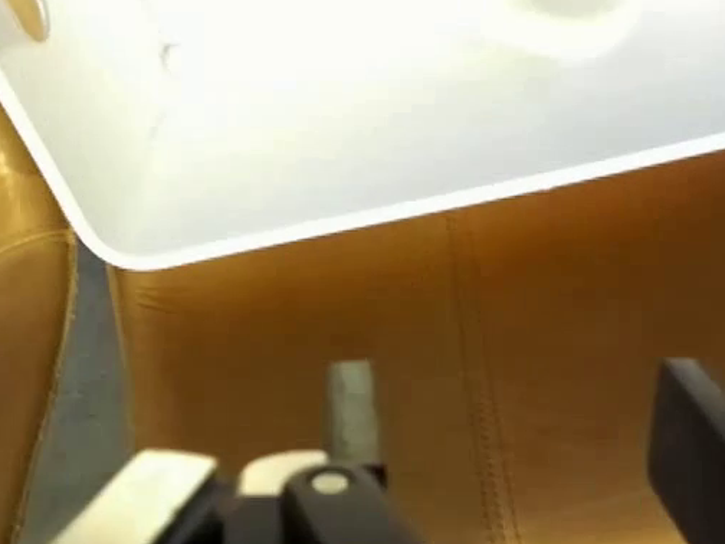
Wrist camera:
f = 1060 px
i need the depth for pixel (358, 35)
~21.4 in
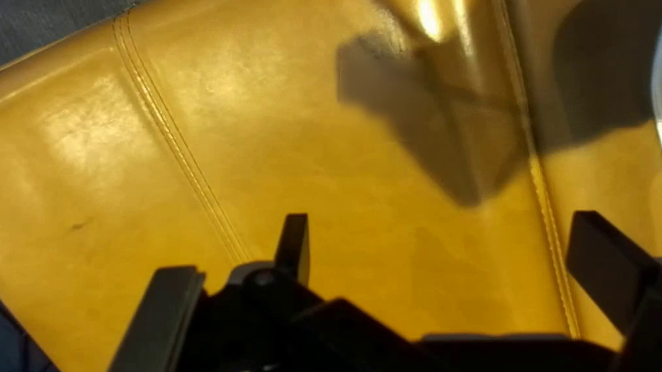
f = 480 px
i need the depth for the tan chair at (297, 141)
~12.2 in
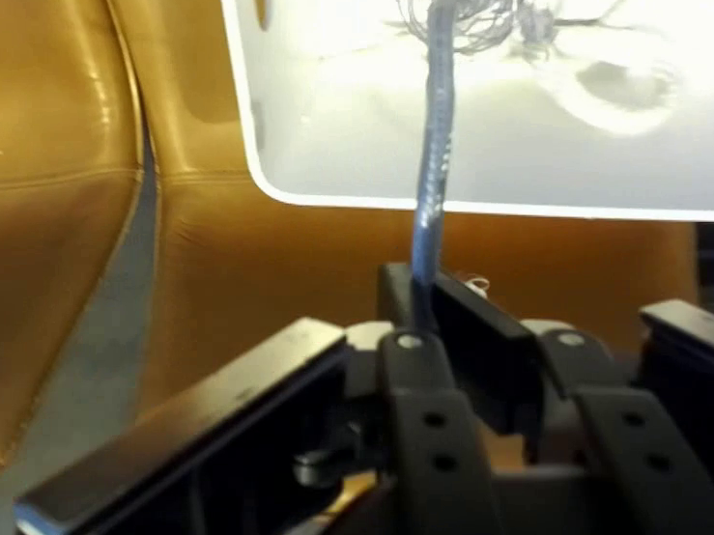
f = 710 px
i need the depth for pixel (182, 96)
~21.5 in
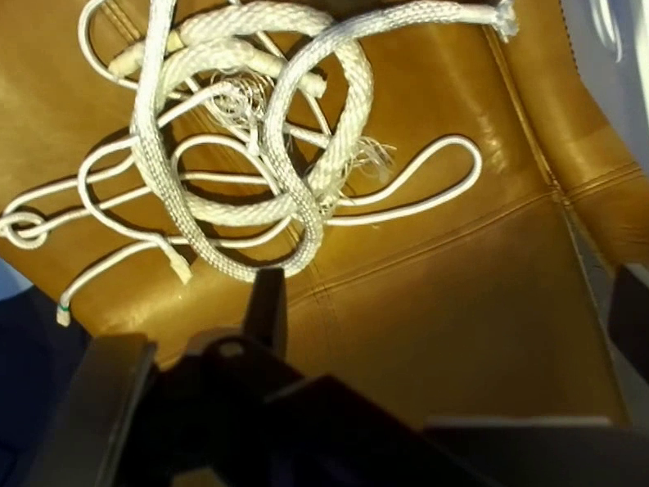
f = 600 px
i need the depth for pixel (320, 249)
~20.1 in
